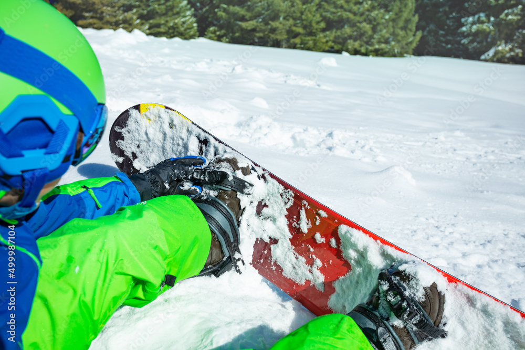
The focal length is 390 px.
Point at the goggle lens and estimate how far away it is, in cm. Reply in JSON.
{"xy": [94, 135], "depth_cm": 53.7}
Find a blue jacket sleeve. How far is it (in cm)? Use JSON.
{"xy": [82, 202], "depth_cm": 72.6}
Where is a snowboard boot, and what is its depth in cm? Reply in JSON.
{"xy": [223, 223], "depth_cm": 78.4}
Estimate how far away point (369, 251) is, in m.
0.750
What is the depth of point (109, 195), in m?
0.790
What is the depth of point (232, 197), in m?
0.902
